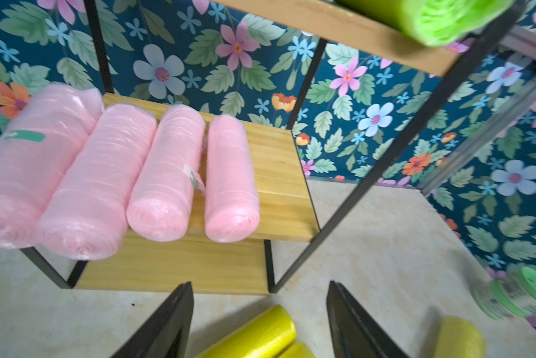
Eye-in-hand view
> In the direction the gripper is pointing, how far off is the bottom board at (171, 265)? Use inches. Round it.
About 7 inches
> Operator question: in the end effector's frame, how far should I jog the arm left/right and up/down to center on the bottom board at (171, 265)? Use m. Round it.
0.15 meters left; 0.17 meters down
